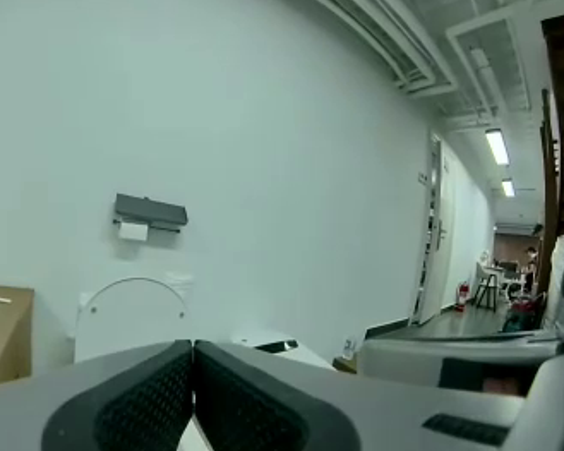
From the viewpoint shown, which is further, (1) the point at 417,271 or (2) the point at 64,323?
(1) the point at 417,271

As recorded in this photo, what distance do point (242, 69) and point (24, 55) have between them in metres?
0.988

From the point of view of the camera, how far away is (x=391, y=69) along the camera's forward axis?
2209 mm

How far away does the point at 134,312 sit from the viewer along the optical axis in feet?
2.170

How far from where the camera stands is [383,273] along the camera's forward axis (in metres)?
2.198

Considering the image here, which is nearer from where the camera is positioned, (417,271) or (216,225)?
(216,225)

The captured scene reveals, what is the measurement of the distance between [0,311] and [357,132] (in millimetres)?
2123

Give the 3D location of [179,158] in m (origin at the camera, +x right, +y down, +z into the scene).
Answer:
(-0.414, -0.281, 0.992)

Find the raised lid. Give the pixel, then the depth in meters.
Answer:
(136,321), 0.664 meters

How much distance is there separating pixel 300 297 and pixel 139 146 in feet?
3.913

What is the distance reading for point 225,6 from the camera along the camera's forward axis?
108.4 centimetres

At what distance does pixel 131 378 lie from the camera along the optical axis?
0.218 ft

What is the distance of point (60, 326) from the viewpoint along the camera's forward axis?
721mm

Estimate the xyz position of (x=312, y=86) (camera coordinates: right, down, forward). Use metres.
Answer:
(0.225, -0.827, 1.510)

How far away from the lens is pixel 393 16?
152.1 centimetres

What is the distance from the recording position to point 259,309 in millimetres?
1353

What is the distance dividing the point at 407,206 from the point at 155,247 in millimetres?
2207

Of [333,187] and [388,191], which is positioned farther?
[388,191]
